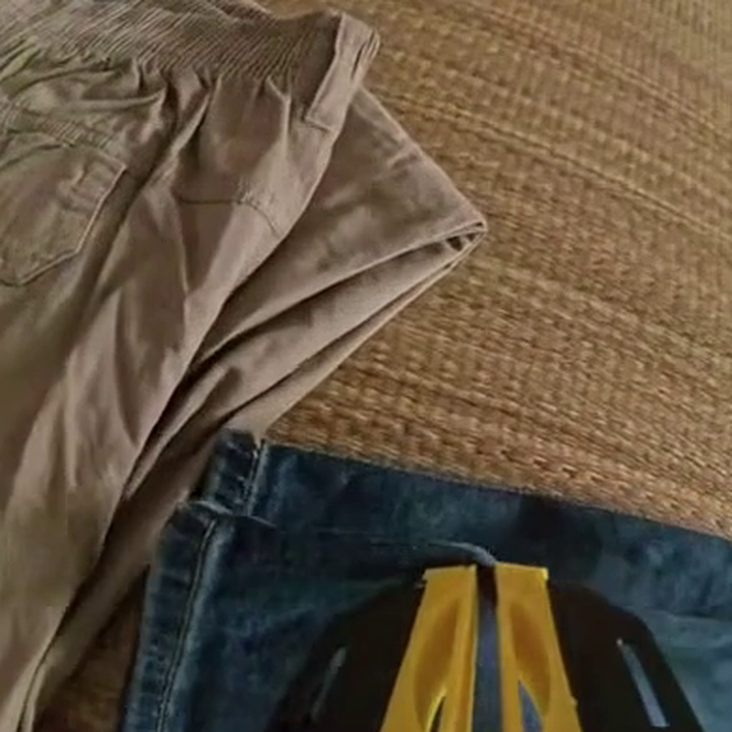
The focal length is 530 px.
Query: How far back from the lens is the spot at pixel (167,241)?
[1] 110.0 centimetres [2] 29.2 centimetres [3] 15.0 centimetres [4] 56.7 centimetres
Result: 2
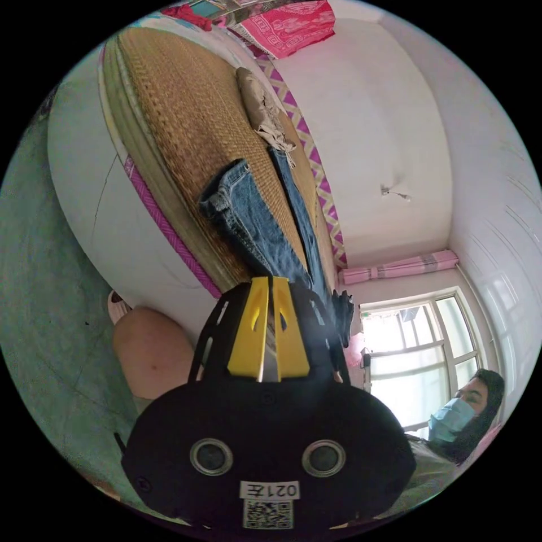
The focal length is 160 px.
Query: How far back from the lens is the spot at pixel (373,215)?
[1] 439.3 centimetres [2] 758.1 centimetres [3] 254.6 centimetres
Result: 3
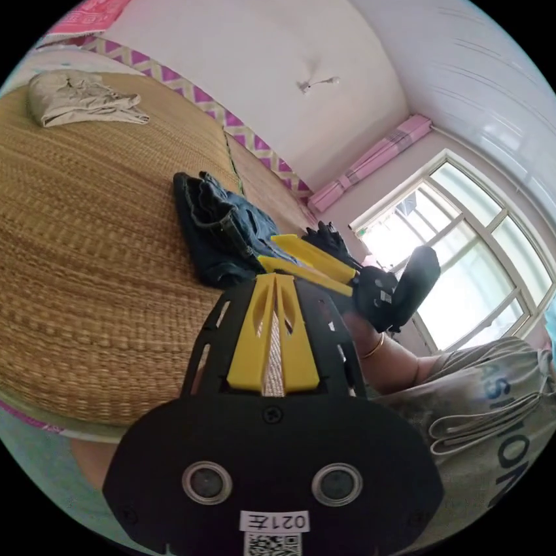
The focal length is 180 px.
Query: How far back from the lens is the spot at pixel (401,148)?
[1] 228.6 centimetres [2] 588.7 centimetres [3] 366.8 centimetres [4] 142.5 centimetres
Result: 1
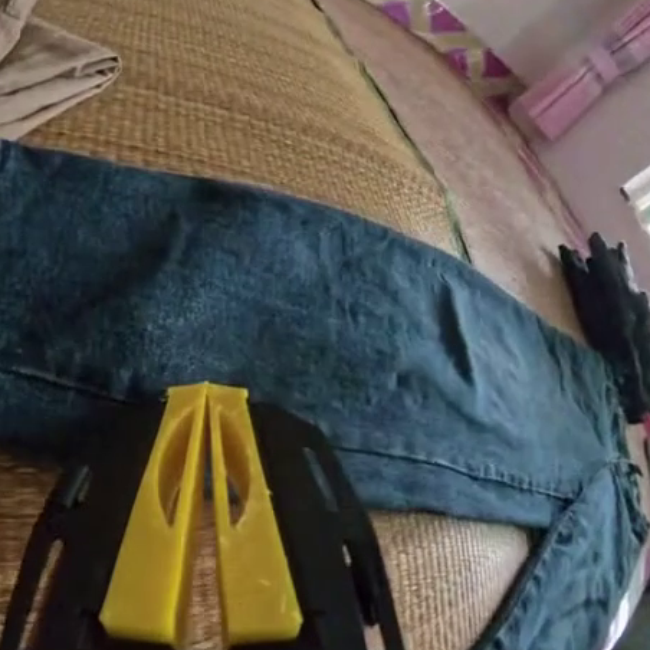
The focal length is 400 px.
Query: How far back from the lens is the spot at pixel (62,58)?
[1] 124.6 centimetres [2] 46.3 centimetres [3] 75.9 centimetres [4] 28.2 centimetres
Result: 4
